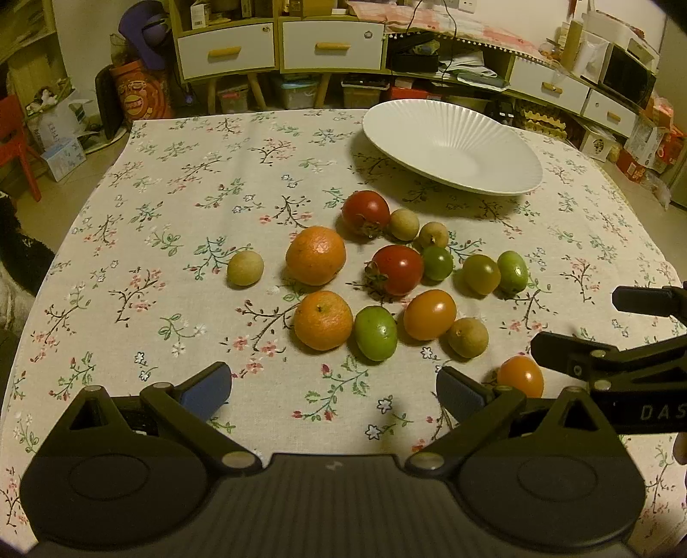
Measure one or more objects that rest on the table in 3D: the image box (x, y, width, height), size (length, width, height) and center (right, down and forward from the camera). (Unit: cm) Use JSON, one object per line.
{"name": "green cherry tomato", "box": [354, 306, 44, 55], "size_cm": [3.1, 2.5, 2.2], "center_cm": [2.0, 3.6, 19.8]}
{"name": "orange cherry tomato", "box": [403, 289, 54, 52], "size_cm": [3.4, 2.7, 2.5], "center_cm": [5.6, 2.6, 20.6]}
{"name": "red tomato", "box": [366, 245, 58, 51], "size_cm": [3.8, 2.9, 2.7], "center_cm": [3.6, -0.3, 22.6]}
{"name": "green cherry tomato", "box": [497, 251, 32, 43], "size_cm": [3.0, 2.4, 2.5], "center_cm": [13.3, -0.4, 23.3]}
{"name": "green cherry tomato", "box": [462, 254, 39, 42], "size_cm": [3.1, 2.2, 2.4], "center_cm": [10.4, -0.2, 23.0]}
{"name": "green cherry tomato", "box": [422, 245, 31, 36], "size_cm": [2.3, 2.2, 2.0], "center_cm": [7.1, -1.1, 23.8]}
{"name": "red tomato", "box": [341, 191, 49, 47], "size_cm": [3.4, 3.2, 3.0], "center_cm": [1.9, -4.9, 25.7]}

